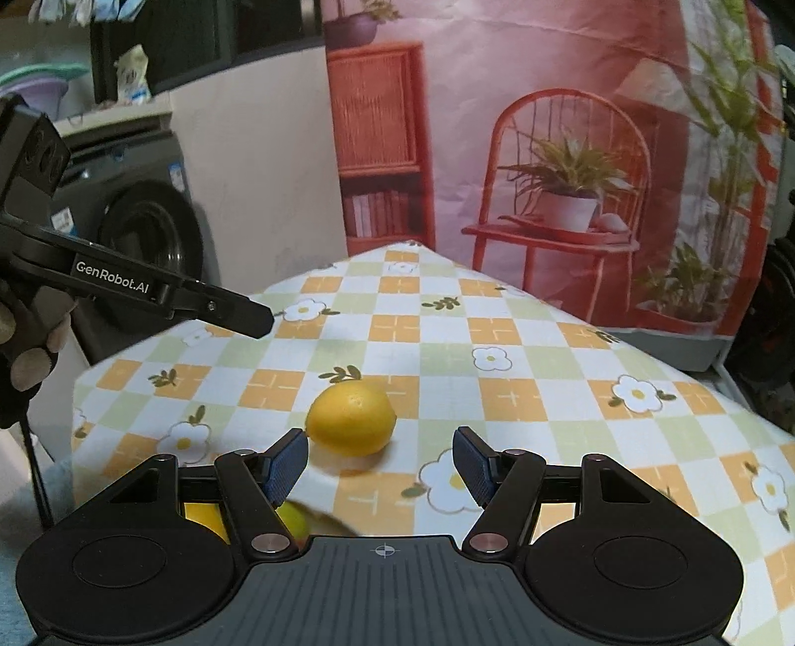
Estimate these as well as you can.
What's the depth to the washing machine (millimetres)?
I'd say 774 mm.
What's the depth to the lemon near <352, 418> (millimetres)?
I'd say 235 mm.
Before I do anything, I need to know how wide the lemon near <352, 418> is. [millimetres]
Roughly 58 mm.
